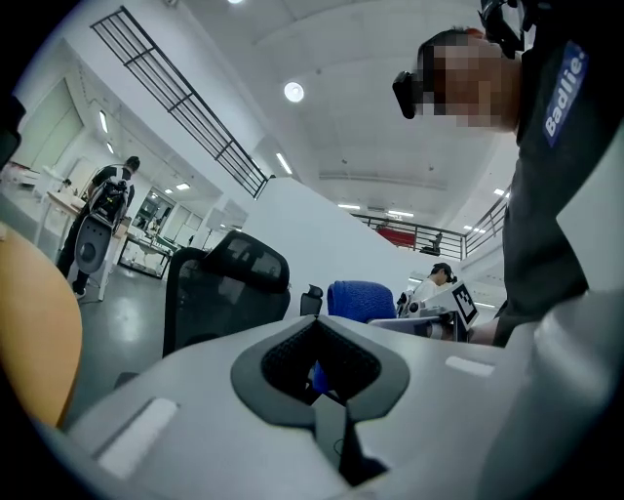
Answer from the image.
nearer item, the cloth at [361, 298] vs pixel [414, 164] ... cloth at [361, 298]
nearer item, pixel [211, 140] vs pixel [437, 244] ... pixel [211, 140]
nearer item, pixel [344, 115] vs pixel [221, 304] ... pixel [221, 304]
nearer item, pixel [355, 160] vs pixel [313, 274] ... pixel [313, 274]
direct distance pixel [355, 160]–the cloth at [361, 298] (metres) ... 6.2
